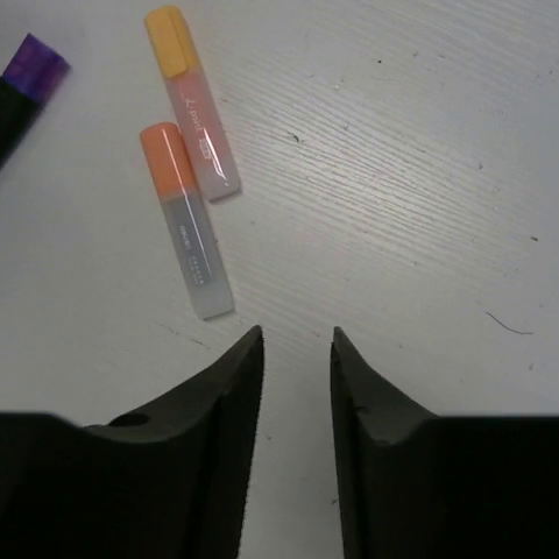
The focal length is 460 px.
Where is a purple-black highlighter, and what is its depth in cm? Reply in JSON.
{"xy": [34, 72], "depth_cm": 27.5}
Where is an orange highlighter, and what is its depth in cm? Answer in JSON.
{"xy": [207, 148], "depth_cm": 26.6}
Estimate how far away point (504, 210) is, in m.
0.262
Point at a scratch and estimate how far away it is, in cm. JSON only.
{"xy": [490, 315], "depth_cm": 26.4}
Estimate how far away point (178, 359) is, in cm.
28.4
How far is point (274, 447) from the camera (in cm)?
27.9
